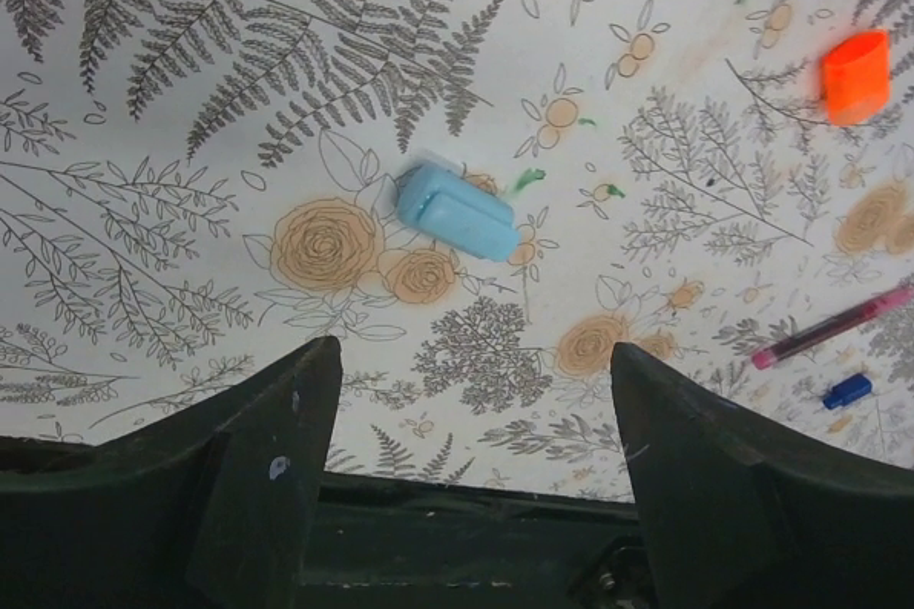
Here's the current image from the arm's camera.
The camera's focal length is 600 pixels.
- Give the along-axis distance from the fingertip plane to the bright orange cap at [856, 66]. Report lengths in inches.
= 5.4
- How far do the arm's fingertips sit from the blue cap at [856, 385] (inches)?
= 15.1
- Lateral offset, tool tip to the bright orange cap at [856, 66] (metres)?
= 0.152 right
